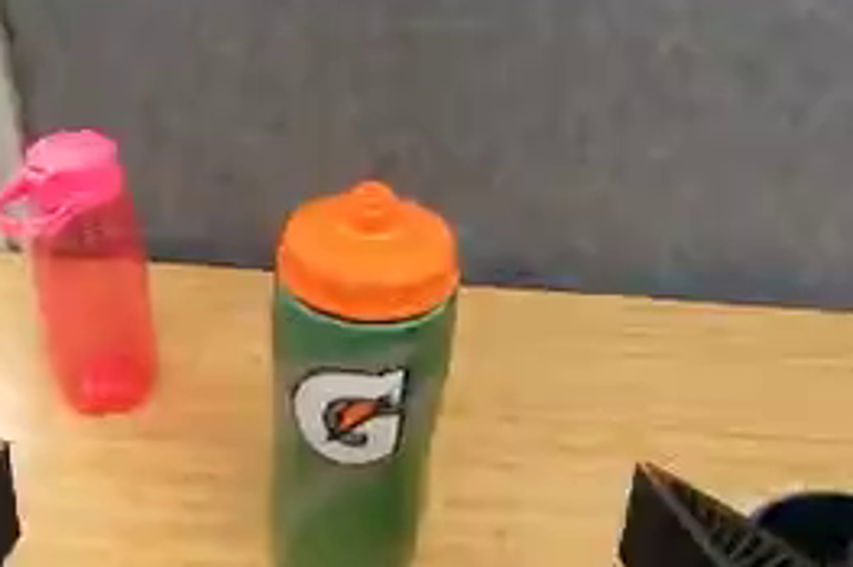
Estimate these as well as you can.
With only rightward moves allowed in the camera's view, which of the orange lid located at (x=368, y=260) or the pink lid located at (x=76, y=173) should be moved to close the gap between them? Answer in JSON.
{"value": "the pink lid"}
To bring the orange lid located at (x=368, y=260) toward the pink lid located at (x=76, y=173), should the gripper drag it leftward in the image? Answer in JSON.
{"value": "yes"}
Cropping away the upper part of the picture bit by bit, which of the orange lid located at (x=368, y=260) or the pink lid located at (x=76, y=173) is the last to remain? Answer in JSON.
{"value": "the orange lid"}
